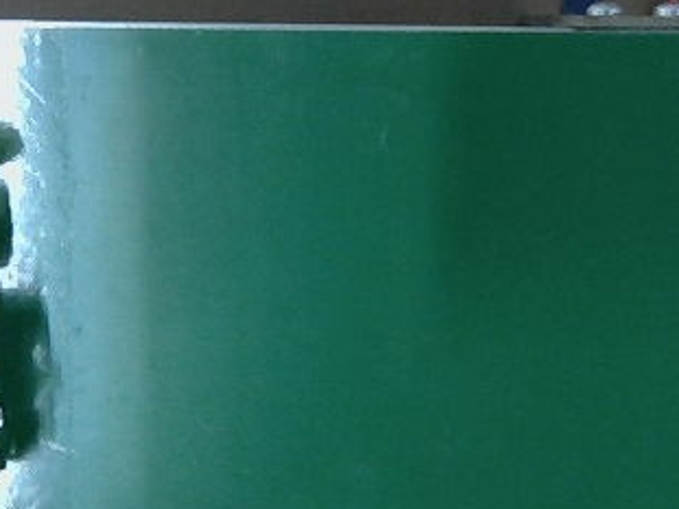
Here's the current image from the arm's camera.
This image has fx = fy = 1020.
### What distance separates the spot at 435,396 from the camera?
It's 0.237 m away.

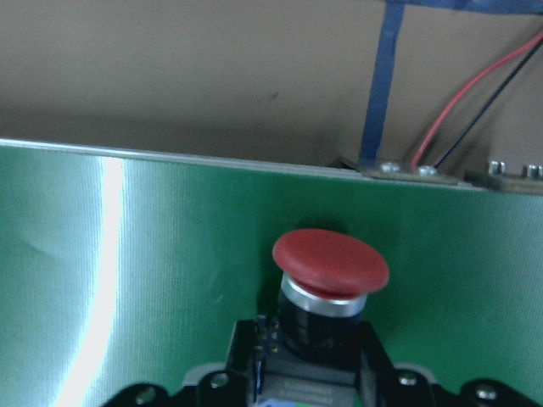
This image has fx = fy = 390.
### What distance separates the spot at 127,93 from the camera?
It's 0.214 m away.

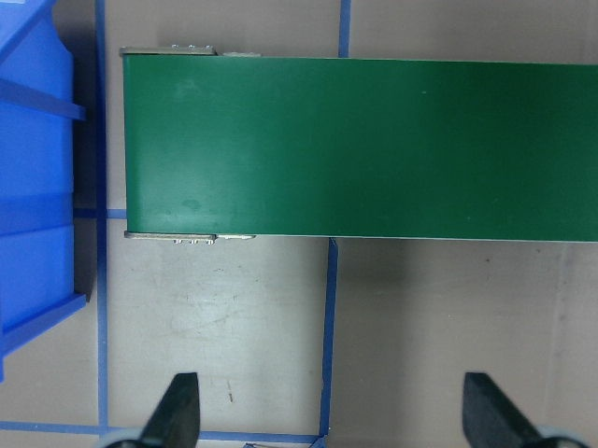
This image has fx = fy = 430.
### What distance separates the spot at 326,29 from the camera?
It's 0.424 m away.

